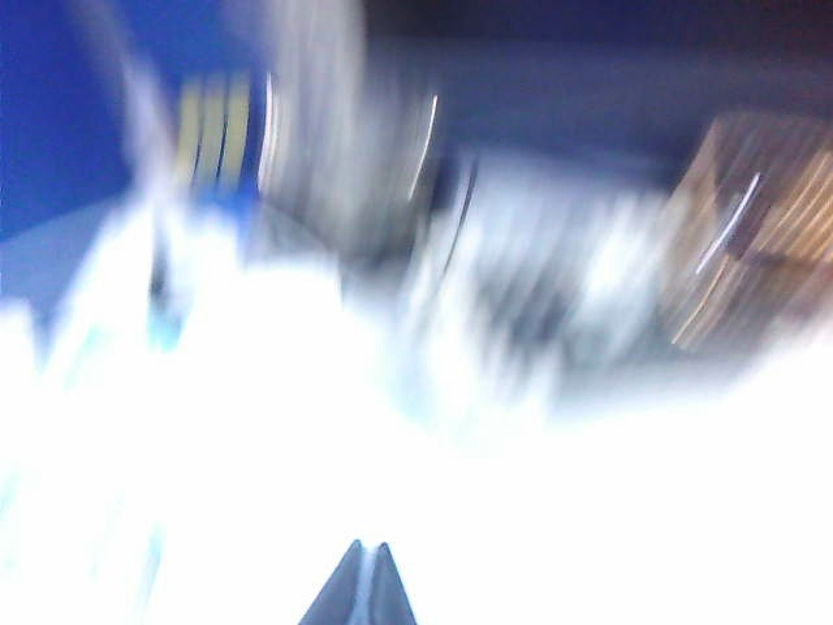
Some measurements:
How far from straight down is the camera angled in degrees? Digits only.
39

